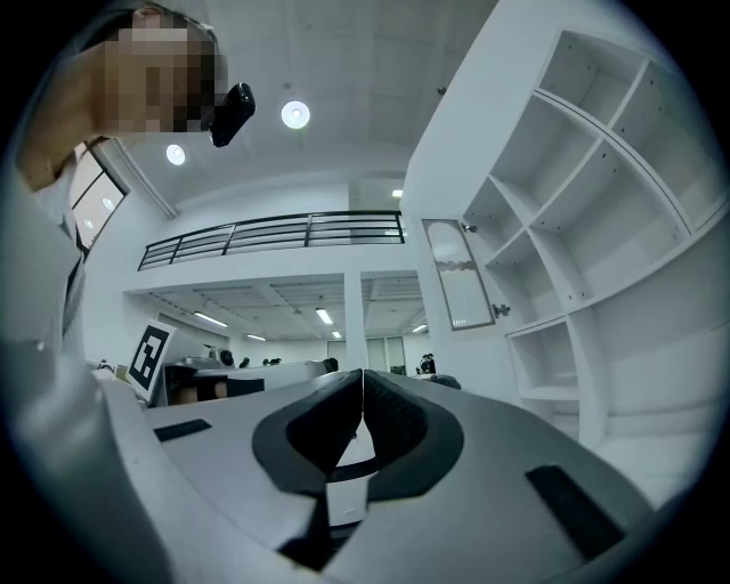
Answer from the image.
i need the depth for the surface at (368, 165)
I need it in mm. 3193 mm
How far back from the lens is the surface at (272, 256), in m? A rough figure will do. 2.30 m
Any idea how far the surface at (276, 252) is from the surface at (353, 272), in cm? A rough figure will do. 118 cm
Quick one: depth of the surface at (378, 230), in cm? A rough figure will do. 275 cm
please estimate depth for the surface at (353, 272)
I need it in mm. 2201 mm
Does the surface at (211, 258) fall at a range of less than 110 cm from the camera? no
